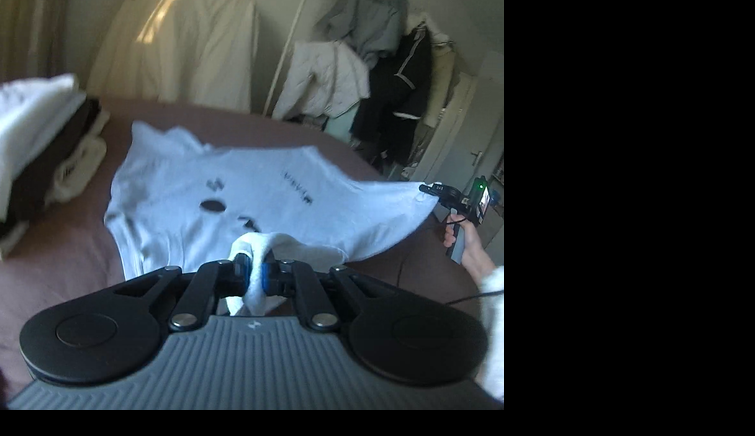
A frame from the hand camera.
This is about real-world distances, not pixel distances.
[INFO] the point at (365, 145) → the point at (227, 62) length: 0.984 metres
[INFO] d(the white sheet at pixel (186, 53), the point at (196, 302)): 1.174 metres
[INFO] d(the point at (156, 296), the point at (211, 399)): 0.044 metres
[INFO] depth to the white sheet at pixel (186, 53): 0.939 metres
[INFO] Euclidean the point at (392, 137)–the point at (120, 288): 1.765 metres
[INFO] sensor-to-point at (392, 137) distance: 1.425 metres
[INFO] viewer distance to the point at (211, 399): 0.037 metres
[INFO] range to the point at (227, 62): 1.027 metres
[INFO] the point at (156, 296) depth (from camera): 0.073 metres
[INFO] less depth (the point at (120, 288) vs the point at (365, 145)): the point at (120, 288)
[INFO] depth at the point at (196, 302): 0.072 metres
